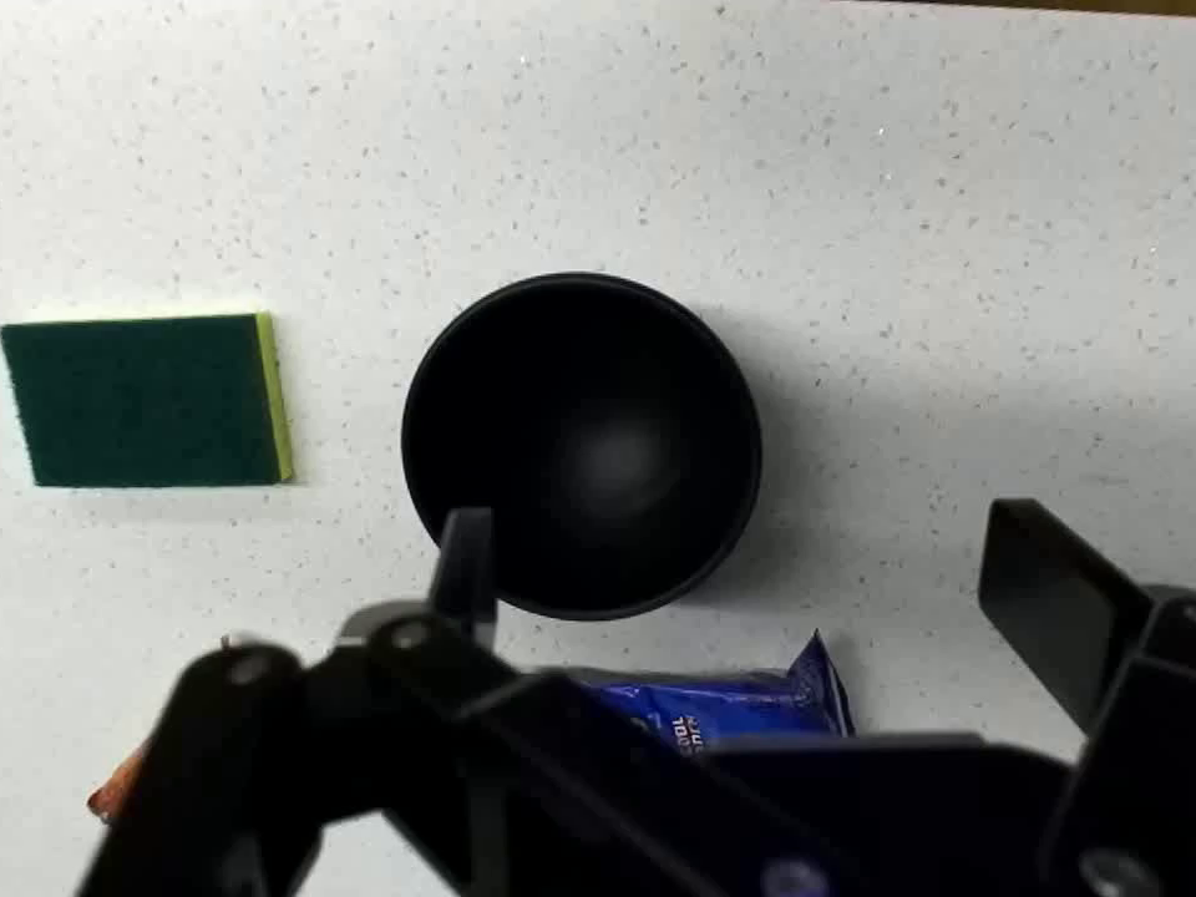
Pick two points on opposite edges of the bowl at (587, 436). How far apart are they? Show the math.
Actual size ≈ 12.1 cm
Edges: (449, 325), (719, 564)
Size in pixels = √((719 - 449)² + (564 - 325)²) = 361 px
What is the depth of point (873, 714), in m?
0.385
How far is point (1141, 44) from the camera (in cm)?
30.3
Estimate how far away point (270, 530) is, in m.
0.399
